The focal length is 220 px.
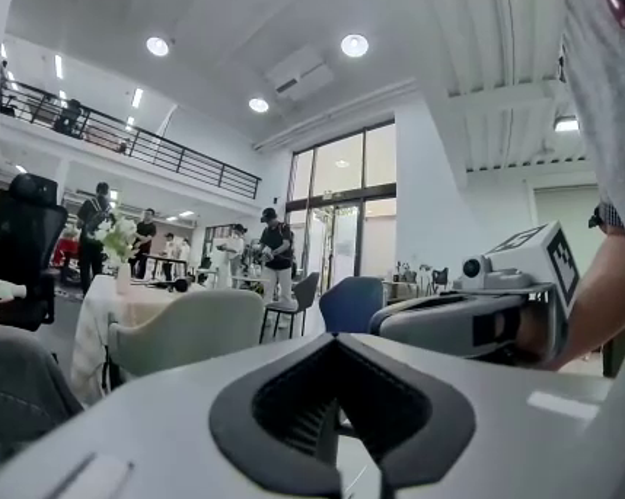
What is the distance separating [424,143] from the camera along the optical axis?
11.776ft

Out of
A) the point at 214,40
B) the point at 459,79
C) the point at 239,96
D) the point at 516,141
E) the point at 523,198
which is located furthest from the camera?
the point at 239,96

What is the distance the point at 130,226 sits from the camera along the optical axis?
754 mm

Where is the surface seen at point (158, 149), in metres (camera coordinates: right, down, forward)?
(-3.883, -2.392, 4.586)

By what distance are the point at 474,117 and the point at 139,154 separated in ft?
21.208

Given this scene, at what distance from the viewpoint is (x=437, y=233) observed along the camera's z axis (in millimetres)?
3381

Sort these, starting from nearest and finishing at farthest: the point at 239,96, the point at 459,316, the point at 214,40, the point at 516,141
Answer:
the point at 459,316, the point at 516,141, the point at 214,40, the point at 239,96

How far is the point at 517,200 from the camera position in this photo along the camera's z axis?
101.05 inches

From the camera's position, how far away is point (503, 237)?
8.872ft

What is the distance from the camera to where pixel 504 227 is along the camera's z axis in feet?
8.852

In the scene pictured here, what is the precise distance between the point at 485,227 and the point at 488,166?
1.005m

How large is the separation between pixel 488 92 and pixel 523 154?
64.23 inches

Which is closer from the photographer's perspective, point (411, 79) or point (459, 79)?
point (459, 79)

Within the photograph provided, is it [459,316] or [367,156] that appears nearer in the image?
[459,316]

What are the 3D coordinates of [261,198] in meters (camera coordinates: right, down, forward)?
(-1.622, -1.590, 6.767)

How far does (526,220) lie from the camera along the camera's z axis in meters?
2.474

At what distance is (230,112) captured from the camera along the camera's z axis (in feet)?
18.414

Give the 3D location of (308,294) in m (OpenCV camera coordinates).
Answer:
(-0.046, 0.449, 2.180)

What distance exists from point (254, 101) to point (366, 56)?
290.1 cm

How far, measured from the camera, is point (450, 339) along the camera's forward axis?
4.56 inches

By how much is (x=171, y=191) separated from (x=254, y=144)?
3.119 meters

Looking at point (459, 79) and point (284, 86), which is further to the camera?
point (284, 86)

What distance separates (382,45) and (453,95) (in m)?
2.958
